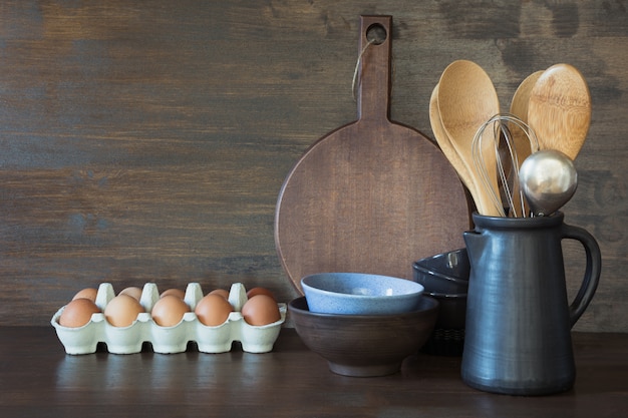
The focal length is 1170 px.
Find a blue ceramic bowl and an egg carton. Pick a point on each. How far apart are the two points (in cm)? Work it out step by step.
Blue ceramic bowl: at (360, 294), depth ≈ 128.6 cm
Egg carton: at (173, 333), depth ≈ 127.9 cm
Gap across the image ≈ 21.0 cm
Depth gap = 128.6 − 127.9 = 0.7 cm
Distance = √(gap across the image² + depth gap²) = √(21.0² + 0.7²) = 21.0 cm
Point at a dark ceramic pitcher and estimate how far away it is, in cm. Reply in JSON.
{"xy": [524, 305], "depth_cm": 113.9}
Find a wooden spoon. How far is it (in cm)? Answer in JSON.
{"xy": [465, 120], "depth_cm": 125.1}
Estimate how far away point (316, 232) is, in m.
1.377
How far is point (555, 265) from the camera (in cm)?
115.0
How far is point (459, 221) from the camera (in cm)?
137.6
